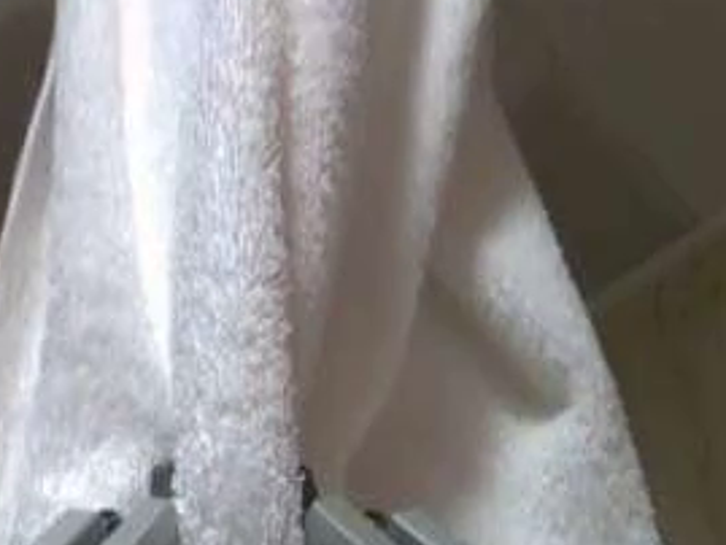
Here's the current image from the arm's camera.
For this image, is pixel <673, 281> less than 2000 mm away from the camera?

Yes.

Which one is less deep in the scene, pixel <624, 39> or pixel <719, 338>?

Pixel <624, 39>.

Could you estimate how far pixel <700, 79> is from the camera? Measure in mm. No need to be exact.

919 mm.

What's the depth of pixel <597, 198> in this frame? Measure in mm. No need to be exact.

1000 mm.

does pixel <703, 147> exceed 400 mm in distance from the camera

Yes.

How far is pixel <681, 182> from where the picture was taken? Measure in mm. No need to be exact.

1001 mm.

